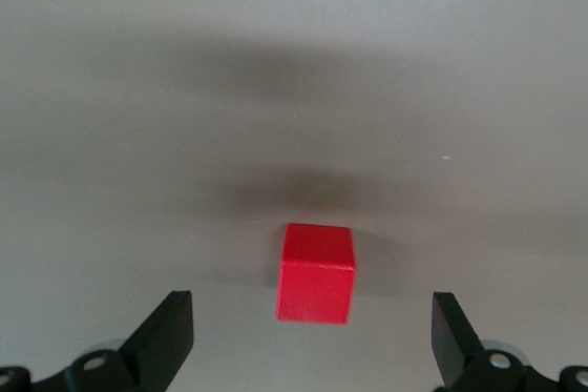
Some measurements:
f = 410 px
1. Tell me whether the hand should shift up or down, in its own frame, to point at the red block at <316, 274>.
down
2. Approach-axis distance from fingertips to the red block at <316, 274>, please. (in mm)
97
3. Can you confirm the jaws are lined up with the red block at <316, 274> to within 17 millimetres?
no
